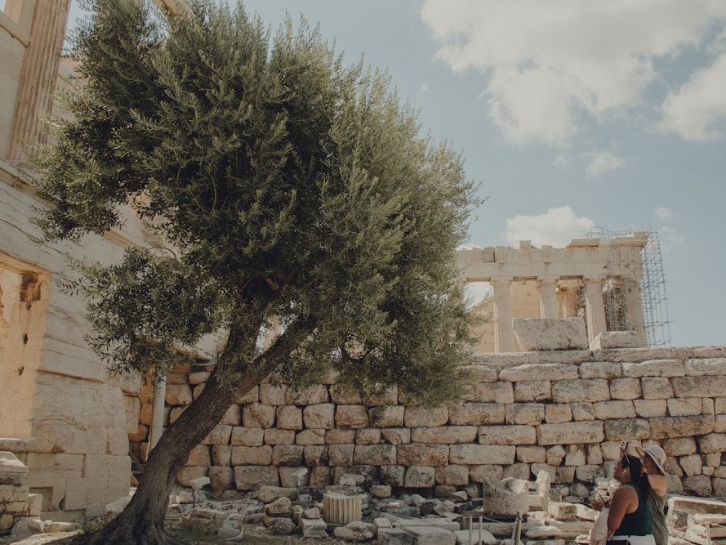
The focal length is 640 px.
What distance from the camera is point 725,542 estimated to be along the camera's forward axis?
907 cm

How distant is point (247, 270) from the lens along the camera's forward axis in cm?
803

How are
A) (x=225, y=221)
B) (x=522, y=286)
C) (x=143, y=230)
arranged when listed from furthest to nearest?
(x=522, y=286) > (x=143, y=230) > (x=225, y=221)

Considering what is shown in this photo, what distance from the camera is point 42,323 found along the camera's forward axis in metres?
10.0

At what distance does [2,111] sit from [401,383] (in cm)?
711

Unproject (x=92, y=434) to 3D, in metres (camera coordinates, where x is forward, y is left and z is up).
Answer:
(10.66, 4.47, -2.68)

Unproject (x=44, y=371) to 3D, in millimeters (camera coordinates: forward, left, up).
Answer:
(9900, 4885, -1516)

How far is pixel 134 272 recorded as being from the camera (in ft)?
26.3

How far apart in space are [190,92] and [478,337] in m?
5.82

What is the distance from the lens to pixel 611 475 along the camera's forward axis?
11.6m

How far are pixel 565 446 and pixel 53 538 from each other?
28.4 ft

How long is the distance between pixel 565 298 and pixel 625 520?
30.4 m

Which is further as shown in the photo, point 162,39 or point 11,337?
point 11,337

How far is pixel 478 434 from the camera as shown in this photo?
1210 centimetres

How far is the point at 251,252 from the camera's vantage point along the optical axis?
301 inches

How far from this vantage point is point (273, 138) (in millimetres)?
7603

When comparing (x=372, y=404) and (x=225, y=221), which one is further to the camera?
(x=372, y=404)

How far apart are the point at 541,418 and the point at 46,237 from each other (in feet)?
29.5

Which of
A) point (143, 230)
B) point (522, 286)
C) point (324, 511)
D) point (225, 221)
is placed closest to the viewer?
point (225, 221)

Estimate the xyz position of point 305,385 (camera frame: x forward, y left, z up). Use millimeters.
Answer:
(9282, 841, -1638)

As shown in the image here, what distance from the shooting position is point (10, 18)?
979 cm

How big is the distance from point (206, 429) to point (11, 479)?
2705mm

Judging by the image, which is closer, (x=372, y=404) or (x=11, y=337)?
(x=11, y=337)
